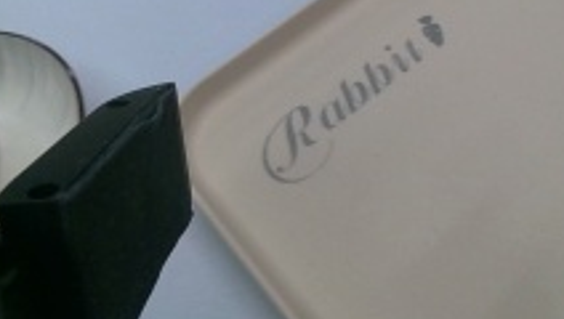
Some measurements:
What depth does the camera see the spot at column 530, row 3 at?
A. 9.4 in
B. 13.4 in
A. 9.4 in
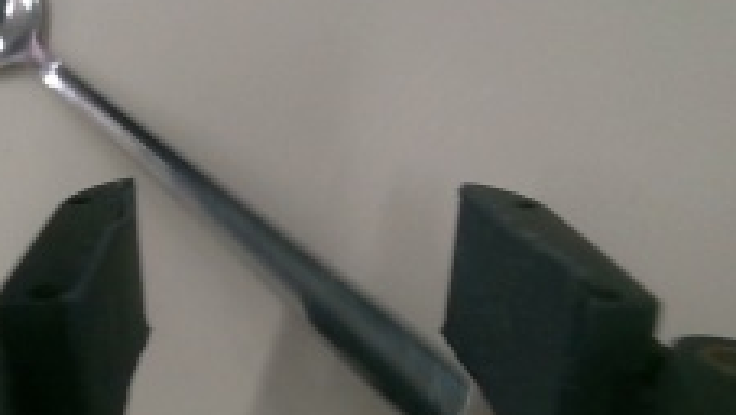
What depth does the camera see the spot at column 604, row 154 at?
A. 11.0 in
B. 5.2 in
B. 5.2 in
